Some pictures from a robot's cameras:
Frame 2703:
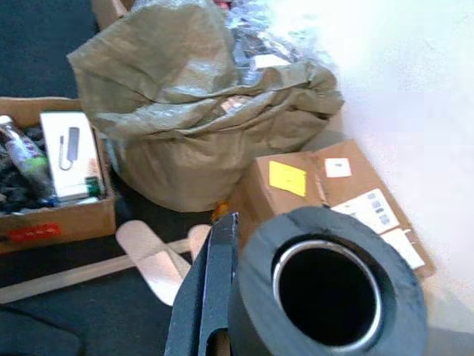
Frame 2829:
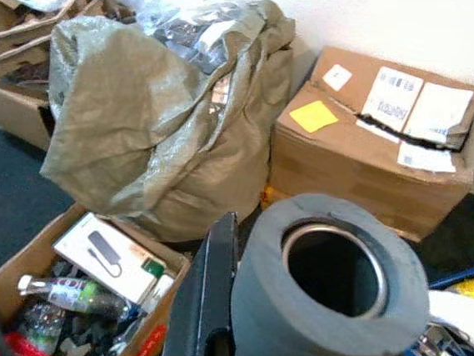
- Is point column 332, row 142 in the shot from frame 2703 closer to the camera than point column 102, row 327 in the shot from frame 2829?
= No.
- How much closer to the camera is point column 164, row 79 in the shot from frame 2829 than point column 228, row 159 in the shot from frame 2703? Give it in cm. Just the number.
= 11.1
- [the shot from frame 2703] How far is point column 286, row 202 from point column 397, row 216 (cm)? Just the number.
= 28.4
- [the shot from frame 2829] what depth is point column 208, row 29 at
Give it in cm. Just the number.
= 68.6
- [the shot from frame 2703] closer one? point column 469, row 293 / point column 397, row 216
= point column 469, row 293
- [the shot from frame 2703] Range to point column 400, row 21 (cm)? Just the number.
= 69.7
